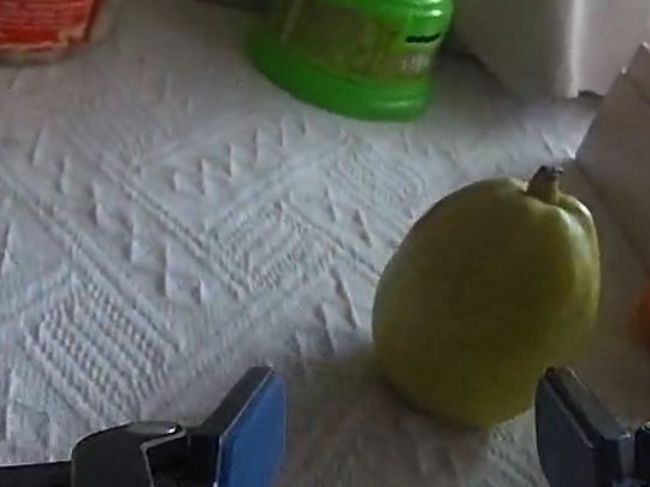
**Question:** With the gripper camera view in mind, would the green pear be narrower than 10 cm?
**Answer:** Yes

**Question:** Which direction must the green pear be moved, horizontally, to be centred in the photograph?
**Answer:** left

